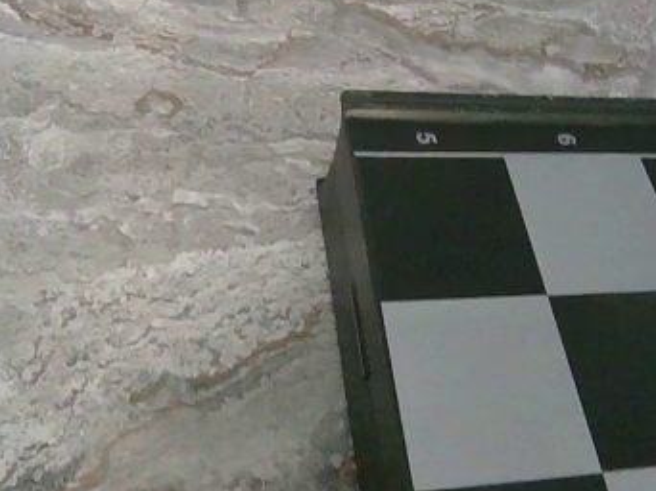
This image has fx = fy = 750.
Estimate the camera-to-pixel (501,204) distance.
183 millimetres.
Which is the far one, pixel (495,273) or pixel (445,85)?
Pixel (445,85).
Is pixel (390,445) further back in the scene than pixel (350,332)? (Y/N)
N.
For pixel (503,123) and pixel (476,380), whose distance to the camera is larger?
Pixel (503,123).
